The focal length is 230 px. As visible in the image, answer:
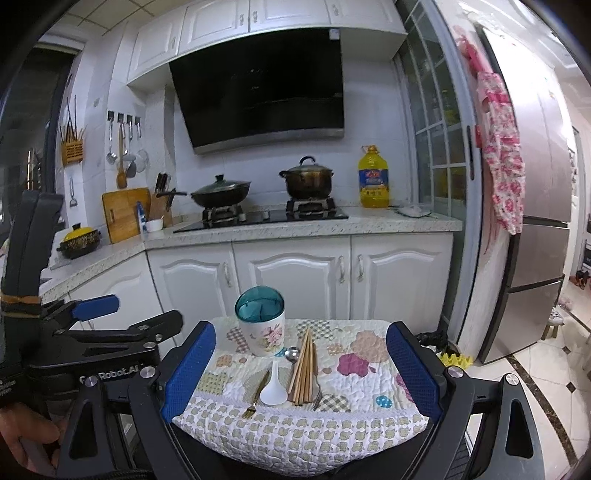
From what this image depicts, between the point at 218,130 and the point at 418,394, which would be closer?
the point at 418,394

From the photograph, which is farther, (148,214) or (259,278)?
(148,214)

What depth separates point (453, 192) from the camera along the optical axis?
79.4 centimetres

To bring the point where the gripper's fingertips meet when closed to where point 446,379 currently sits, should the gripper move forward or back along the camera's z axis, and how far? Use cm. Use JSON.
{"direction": "back", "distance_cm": 6.5}

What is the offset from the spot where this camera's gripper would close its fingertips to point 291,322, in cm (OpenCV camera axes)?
(-1.7, 14.3, 53.1)

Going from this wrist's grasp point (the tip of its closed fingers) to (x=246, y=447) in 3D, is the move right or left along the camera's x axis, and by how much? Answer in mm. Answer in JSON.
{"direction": "left", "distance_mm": 92}

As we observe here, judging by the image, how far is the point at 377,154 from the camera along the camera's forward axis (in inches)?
42.67

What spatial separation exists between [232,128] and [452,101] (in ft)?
3.641

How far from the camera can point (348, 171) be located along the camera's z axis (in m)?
1.248

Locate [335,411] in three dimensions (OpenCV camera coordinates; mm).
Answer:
(70, 276, 354)

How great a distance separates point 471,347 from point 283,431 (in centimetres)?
106.9

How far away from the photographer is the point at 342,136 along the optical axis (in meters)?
1.112

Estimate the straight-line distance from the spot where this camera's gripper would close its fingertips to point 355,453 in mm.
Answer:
323

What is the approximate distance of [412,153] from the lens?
1.111m

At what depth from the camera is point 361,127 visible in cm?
114.6

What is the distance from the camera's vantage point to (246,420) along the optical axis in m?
0.343

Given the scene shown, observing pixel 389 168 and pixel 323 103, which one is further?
pixel 389 168

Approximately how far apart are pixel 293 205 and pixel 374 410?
3.049ft

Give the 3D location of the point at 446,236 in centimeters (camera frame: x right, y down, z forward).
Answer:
(59.4, -10.1, 76.8)

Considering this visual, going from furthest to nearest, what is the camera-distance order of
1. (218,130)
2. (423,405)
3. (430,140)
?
(218,130) → (430,140) → (423,405)

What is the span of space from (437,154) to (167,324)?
3.914ft

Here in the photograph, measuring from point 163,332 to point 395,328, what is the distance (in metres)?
0.144

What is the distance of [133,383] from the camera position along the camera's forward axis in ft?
0.194

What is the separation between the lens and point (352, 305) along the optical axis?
894 mm

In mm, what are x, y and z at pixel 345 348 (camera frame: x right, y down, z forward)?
(120, 214, 532)

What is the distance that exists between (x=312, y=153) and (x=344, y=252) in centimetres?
73.0

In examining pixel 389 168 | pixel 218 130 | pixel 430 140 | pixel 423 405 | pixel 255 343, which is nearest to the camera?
pixel 423 405
